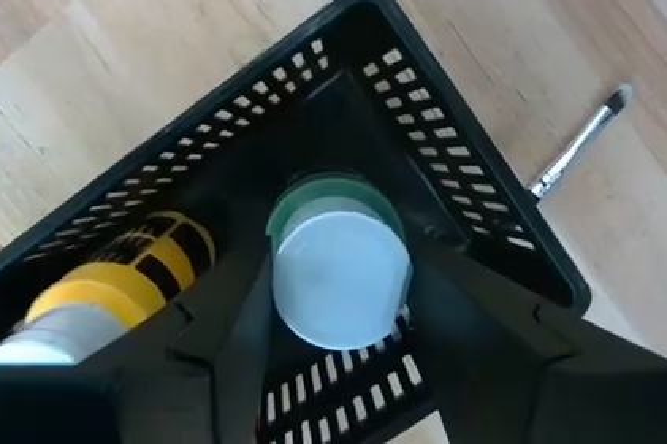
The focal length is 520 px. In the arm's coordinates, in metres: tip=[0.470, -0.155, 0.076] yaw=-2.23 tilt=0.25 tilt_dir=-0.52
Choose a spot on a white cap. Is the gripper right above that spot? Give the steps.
White cap: at (341, 264)
Where the gripper would land: (342, 253)
Offset right in the picture ≈ -0.001 m
Offset up in the picture ≈ 0.002 m
Picture right, in the arm's axes = (cos(yaw), sin(yaw)) = (cos(-2.23), sin(-2.23)) = (-0.612, -0.790)
Picture up, in the arm's axes = (-sin(yaw), cos(yaw)) = (0.790, -0.612)
Move = offset right × picture right + offset up × picture up = -0.001 × (-0.612, -0.790) + 0.002 × (0.790, -0.612) = (0.002, 0.000) m
Target = tip + move = (0.470, -0.155) + (0.002, 0.000) = (0.472, -0.155) m
Distance to move = √(0.002² + 0.000²) = 0.002 m
Lined up (within 0.02 m)? 0.002 < 0.02, so yes
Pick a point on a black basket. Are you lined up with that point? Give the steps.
Black basket: at (344, 102)
Where the gripper would land: (342, 253)
Offset right in the picture ≈ 0.005 m
Offset up in the picture ≈ 0.033 m
Picture right, in the arm's axes = (cos(yaw), sin(yaw)) = (cos(-2.23), sin(-2.23)) = (-0.612, -0.790)
Picture up, in the arm's axes = (-sin(yaw), cos(yaw)) = (0.790, -0.612)
Move = offset right × picture right + offset up × picture up = 0.005 × (-0.612, -0.790) + 0.033 × (0.790, -0.612) = (0.023, -0.024) m
Target = tip + move = (0.470, -0.155) + (0.023, -0.024) = (0.493, -0.179) m
Distance to move = √(0.023² + (-0.024)²) = 0.033 m
Lined up (within 0.02 m)? 0.033 ≥ 0.02, so no
